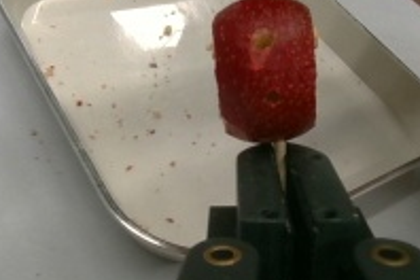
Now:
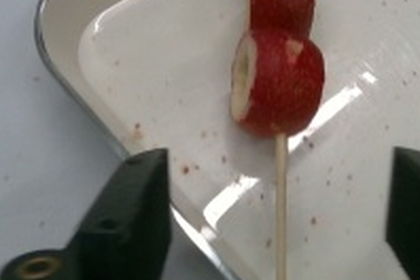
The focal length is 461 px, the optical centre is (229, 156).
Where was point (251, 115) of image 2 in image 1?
moved
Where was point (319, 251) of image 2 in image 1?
[171, 183]
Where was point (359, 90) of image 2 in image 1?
hidden
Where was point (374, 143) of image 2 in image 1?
hidden
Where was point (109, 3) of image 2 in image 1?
out of view
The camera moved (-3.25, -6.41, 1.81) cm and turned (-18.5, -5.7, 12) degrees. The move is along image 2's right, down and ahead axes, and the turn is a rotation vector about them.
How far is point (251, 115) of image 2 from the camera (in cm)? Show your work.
In image 1: it moved, so can't triangulate
Estimated depth: about 11.0 cm
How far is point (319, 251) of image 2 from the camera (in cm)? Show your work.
In image 1: (171, 183)
Lens distortion: small
Without the rotation = (171, 183) rotated by (18.5, 5.7, -12) degrees = (207, 40)
Shift in y = 40 - 251 = -211 px
Pixels from centre = 40 - 156 = -116 px
Depth = (focal length * move down - pixels from centre * move ahead) / shift = (461 * (-6.41) - (-116) * 1.81) / (-211) = (-2955.01 - (-209.96)) / (-211) = -2745.05 / (-211) = 13.0 cm
